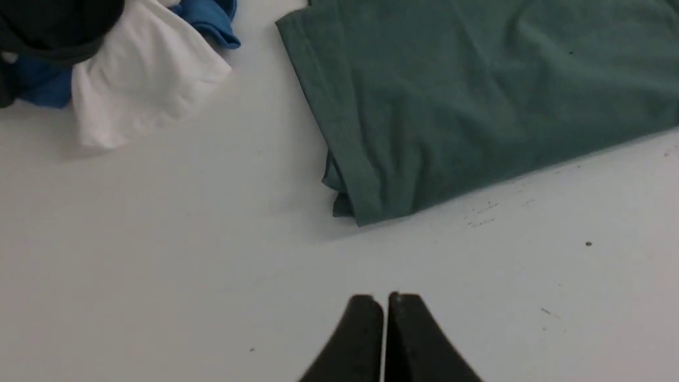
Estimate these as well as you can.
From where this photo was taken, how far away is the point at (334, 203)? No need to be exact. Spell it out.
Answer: four hundred eighty-eight millimetres
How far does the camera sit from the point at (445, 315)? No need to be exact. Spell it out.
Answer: four hundred forty-seven millimetres
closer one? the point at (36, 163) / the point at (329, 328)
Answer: the point at (329, 328)
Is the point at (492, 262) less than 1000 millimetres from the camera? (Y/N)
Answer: Y
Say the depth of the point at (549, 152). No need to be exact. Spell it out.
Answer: four hundred forty-six millimetres
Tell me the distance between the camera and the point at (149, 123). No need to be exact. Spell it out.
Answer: five hundred forty-six millimetres
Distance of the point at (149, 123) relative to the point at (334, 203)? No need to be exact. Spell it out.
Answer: one hundred ninety millimetres
